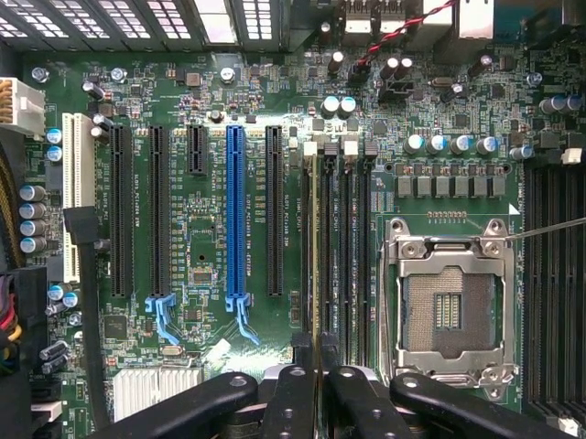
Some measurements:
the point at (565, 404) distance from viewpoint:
19.7 cm
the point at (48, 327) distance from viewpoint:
19.4 cm
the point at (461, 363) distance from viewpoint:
19.6 cm
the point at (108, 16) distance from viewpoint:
16.2 cm
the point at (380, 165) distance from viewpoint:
19.8 cm
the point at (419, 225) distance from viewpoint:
19.9 cm
